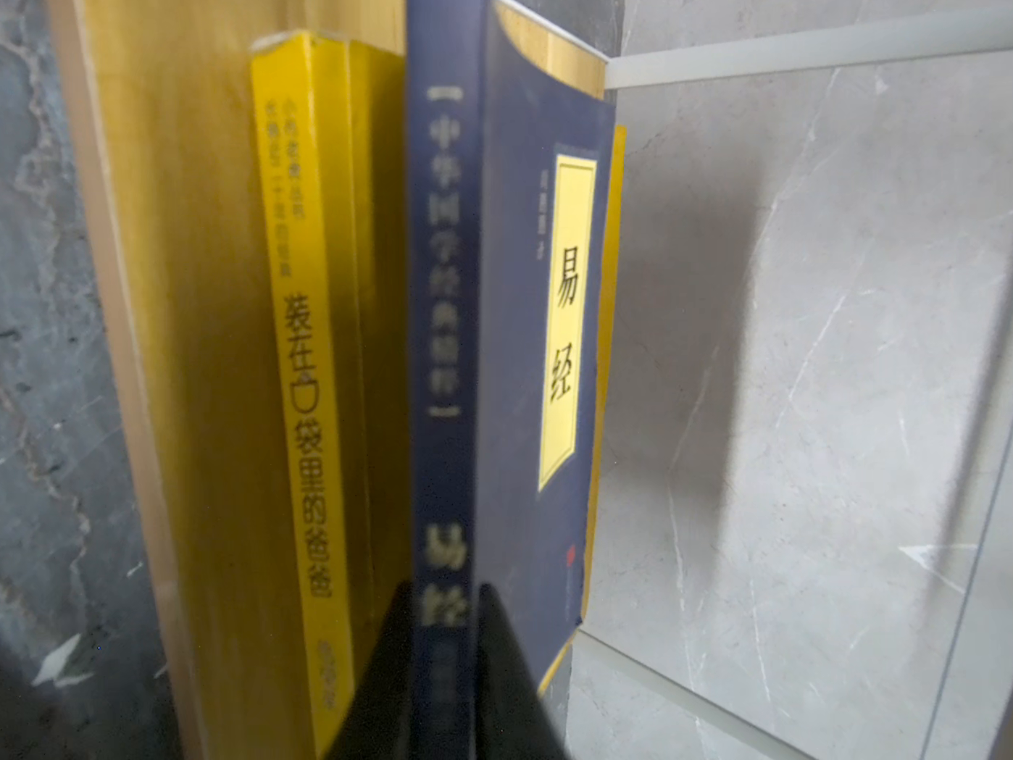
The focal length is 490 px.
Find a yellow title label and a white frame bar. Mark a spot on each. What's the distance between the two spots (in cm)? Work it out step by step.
Yellow title label: pixel (573, 188), depth ≈ 13.2 cm
White frame bar: pixel (1008, 24), depth ≈ 14.4 cm
Offset across the image ≈ 14.0 cm
Depth offset = 14.4 - 13.2 = 1.2 cm
Distance = √(offset across the image² + depth offset²) = √(14.0² + 1.2²) = 14.1 cm
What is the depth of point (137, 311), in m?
0.076
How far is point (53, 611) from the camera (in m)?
0.102
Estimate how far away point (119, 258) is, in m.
0.073
